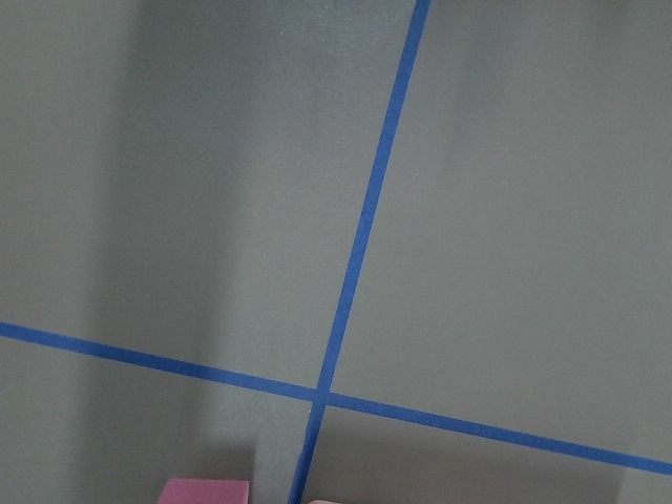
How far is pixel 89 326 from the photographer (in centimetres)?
34.4

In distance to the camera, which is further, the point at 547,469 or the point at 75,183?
the point at 547,469

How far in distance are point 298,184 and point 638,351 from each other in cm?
29.0

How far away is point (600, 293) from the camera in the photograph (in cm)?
36.6

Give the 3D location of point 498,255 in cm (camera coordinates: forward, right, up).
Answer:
(35.8, 12.0, -0.4)

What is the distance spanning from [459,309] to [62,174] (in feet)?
0.976

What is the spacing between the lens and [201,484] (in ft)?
1.155

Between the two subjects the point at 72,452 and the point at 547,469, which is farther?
the point at 547,469

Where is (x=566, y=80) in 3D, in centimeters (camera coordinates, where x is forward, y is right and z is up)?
(34.9, 16.6, 12.3)

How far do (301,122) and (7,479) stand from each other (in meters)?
0.335

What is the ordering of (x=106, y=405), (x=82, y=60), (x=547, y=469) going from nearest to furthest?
(x=82, y=60) < (x=106, y=405) < (x=547, y=469)

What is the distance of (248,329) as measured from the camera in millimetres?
352

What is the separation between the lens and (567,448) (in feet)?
1.235

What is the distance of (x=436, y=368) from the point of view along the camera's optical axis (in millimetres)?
363

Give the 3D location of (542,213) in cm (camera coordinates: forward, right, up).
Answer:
(35.7, 15.2, 2.7)

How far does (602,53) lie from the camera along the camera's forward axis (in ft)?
1.144

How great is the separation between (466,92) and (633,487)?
0.336m

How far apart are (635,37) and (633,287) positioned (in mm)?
184

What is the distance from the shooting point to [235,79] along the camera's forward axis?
13.18 inches

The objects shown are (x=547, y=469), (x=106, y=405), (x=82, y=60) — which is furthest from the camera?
(x=547, y=469)

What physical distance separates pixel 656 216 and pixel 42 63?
0.452 meters

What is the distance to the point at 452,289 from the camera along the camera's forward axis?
35.8 centimetres
